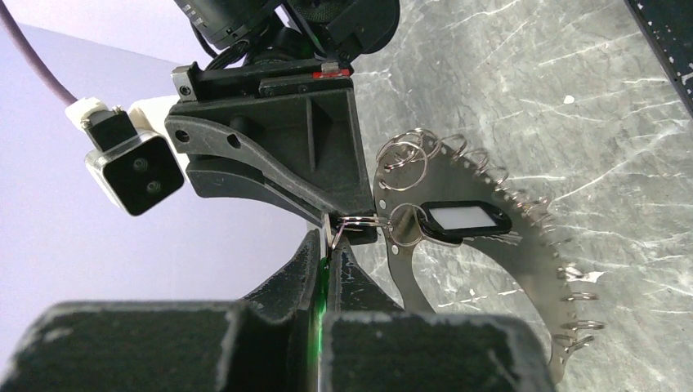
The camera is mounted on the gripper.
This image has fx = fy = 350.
In the real scene, point [166, 278] and point [639, 314] are separated by 71.3 centimeters, point to point.
Point [554, 224] and point [105, 75] are 89.6 centimeters apart.
The front-to-back separation from point [639, 314] back to point [47, 230] is 31.8 centimeters.
The Euclidean distance from point [178, 62] to point [47, 230] measures 48.0 centimeters.
The distance from the camera to point [166, 278] comes out to 68.1 centimeters.
